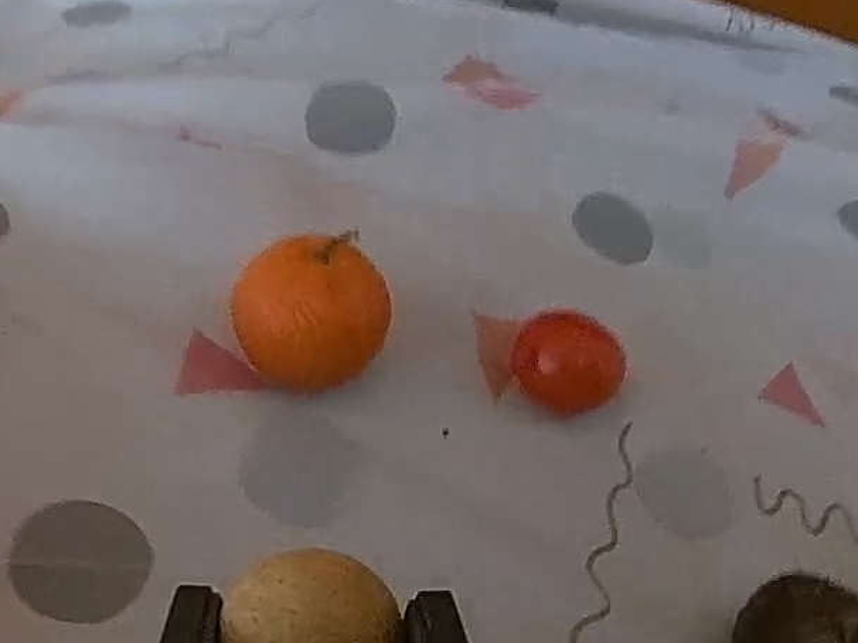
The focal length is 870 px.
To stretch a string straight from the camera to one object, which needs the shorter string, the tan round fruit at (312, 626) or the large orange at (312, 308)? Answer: the tan round fruit
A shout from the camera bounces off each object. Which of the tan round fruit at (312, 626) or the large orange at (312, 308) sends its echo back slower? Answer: the large orange
